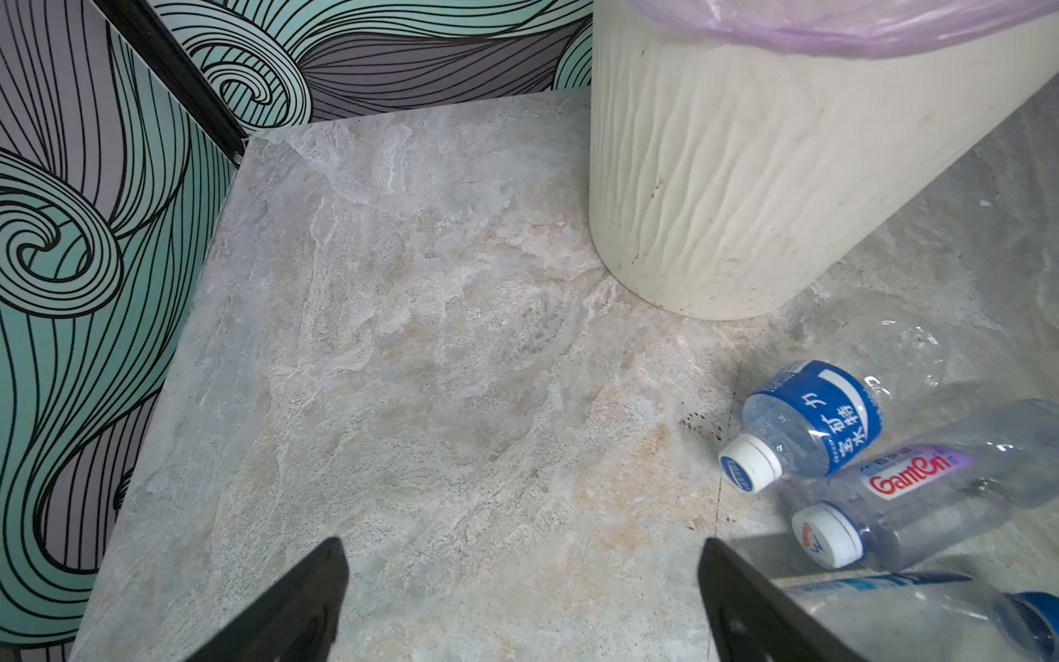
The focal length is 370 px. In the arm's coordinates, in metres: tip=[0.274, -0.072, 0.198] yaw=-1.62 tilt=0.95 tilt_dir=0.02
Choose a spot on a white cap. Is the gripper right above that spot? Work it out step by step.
White cap: at (752, 465)
Spot straight below the gripper: (541, 553)
Gap right in the image ≈ 0.136 m
Gap up in the image ≈ 0.045 m
Image right, in the arm's axes = (cos(yaw), sin(yaw)) = (cos(-1.62), sin(-1.62)) = (-0.049, -0.999)
Image up, in the arm's axes = (-sin(yaw), cos(yaw)) = (0.999, -0.049)
Move = gap right × image right + gap up × image up = 0.136 × (-0.049, -0.999) + 0.045 × (0.999, -0.049) = (0.038, -0.138) m
Goal = tip + move = (0.274, -0.072) + (0.038, -0.138) = (0.312, -0.210) m
Distance to move = √(0.038² + (-0.138)²) = 0.143 m
Lined up (within 0.02 m)? 0.143 ≥ 0.02, so no
